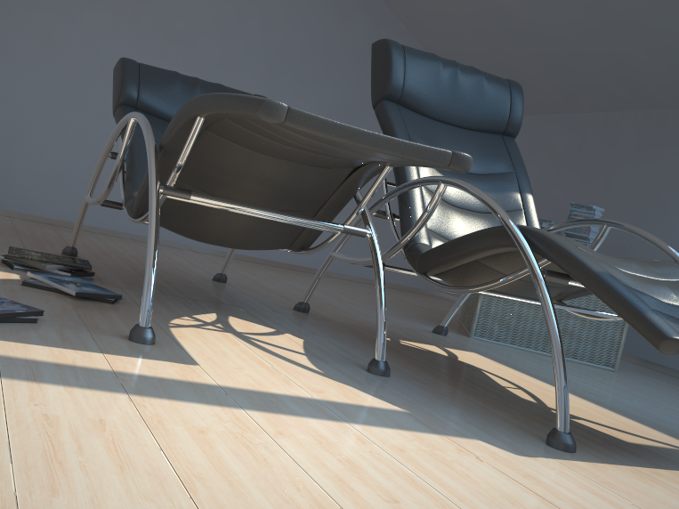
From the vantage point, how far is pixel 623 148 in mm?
5061

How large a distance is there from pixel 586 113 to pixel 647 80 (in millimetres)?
738

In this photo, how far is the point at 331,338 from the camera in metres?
2.99

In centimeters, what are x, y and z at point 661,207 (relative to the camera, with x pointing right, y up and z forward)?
(187, 27, 472)

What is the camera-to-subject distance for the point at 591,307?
4.03m

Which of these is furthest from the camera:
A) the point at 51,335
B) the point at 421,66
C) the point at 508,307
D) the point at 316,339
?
the point at 508,307

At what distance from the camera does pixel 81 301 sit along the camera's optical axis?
2555 mm

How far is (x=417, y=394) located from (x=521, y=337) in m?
1.89

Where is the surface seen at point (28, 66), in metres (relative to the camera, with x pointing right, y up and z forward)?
(-1.97, 1.20, 4.90)

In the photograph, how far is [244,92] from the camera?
375 centimetres

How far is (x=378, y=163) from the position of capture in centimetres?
253

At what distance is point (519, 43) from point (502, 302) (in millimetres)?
2015

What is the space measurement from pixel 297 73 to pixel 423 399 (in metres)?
3.87

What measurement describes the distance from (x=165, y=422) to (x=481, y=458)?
0.71 metres

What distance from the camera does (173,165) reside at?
2.54 m

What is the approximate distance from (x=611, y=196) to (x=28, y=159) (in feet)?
12.2

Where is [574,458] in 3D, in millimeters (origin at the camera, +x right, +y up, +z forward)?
(573, -499, 1972)

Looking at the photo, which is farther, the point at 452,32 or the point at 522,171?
the point at 452,32

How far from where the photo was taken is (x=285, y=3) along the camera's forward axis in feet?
18.3

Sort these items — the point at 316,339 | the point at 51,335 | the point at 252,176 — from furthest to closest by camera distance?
the point at 316,339
the point at 252,176
the point at 51,335

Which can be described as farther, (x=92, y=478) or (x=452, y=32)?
(x=452, y=32)

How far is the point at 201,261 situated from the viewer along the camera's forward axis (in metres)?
4.93

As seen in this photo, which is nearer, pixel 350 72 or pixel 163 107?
pixel 163 107
